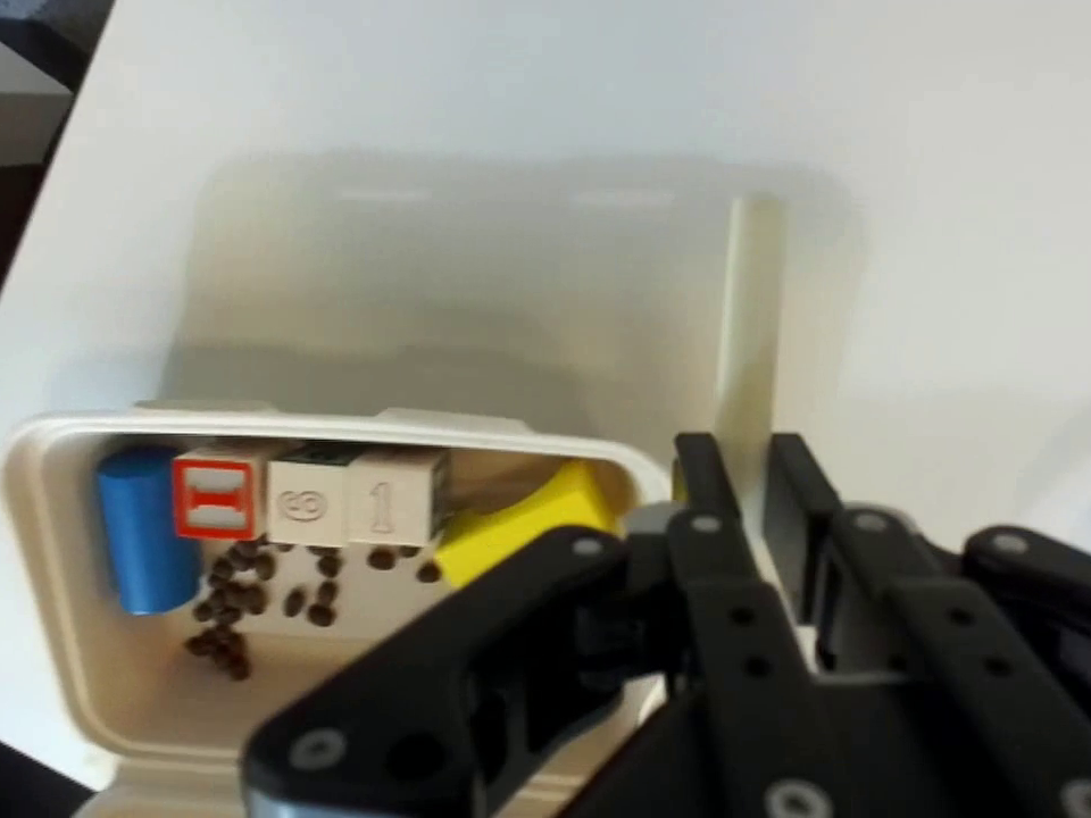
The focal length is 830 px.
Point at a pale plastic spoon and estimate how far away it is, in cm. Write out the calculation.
Position in the image: (754, 307)
Opposite edges: (719, 345), (777, 350)
Apparent size = √((777 − 719)² + (350 − 345)²) = 58 px
Real size ≈ 1.1 cm
Depth = focal length × real size ÷ apparent size = 830 × 1.1 ÷ 58 = 15.7 cm
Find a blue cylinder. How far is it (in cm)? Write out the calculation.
Position in the image: (149, 534)
Opposite edges: (135, 448), (163, 613)
Apparent size = √((163 − 135)² + (613 − 448)²) = 167 px
Real size ≈ 6.8 cm
Depth = focal length × real size ÷ apparent size = 830 × 6.8 ÷ 167 = 33.8 cm
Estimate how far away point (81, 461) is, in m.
0.31
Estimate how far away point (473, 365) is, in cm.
31.5
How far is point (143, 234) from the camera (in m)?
0.30
